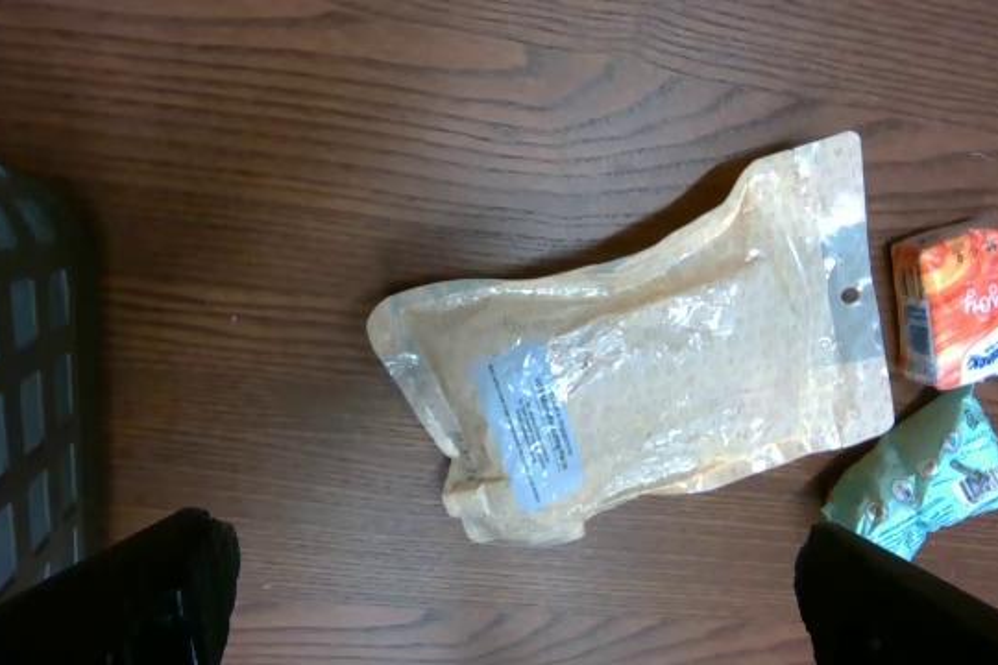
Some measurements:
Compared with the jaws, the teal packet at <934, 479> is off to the right.
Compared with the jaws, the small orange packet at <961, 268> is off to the right.
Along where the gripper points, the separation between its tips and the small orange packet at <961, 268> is 19.5 cm.
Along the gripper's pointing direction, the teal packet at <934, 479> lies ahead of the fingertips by 16.5 cm.
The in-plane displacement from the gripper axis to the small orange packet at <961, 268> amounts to 21.3 cm right and 2.4 cm down.
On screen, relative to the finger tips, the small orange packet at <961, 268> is higher.
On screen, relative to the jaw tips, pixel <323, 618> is lower.
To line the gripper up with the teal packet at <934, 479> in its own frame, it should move 21.3 cm right and 12.4 cm down.
